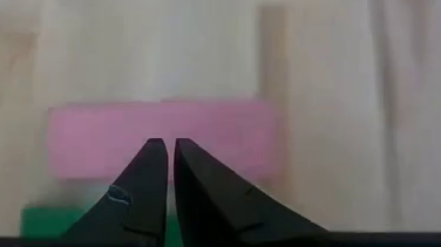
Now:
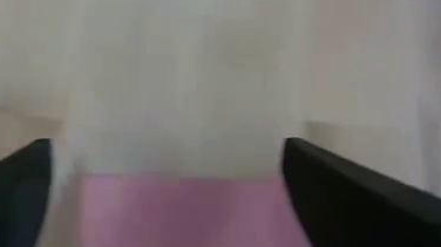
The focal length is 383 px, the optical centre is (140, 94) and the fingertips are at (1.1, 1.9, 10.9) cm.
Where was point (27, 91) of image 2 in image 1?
[6, 12]
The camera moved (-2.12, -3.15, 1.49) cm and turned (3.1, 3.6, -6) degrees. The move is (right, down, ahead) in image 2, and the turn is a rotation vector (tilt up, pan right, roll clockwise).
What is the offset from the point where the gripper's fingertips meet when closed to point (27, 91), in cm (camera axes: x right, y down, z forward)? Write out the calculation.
Same point in image 1: (6, 12)
Lens distortion: small
With the camera's turn undone = (6, 12) rotated by (-3.1, -3.6, 6) degrees = (-11, 17)
Parallax in y = 17 - 91 = -74 px
Pixels from centre = 17 - 94 = -77 px
Depth = (focal length × move down - pixels from centre × move ahead) / parallax = (383 × (-3.15) - (-77) × 1.49) / (-74) = (-1206.45 - (-114.73)) / (-74) = -1091.72 / (-74) = 14.8 cm
Right of the camera = (x - centre x) × depth / focal length = (27 - 140) × 14.8 / 383 = -4.4 cm
Down from the camera = (y - centre y) × depth / focal length = (91 - 94) × 14.8 / 383 = -0.1 cm
From the fingertips = (right, down, depth) - fingertips = (-4.4, -0.1, 14.8) - (1.1, 1.9, 10.9) = (-5.5, -2.0, 3.9) cm
Would the fingertips close on that exact spot? no
